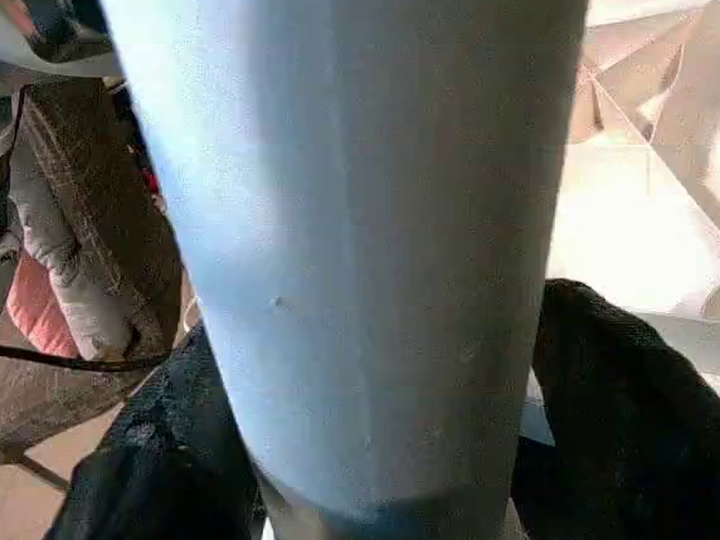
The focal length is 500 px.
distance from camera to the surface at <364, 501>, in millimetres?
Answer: I'd say 67 mm.
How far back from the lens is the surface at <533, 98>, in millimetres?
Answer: The depth is 45 mm.
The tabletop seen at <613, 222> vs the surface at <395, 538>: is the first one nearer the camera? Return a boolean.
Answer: False
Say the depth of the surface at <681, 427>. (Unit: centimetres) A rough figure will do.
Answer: Roughly 6 cm from the viewpoint.
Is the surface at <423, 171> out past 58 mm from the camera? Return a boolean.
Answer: False
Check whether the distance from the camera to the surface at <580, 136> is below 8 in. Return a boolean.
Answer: False
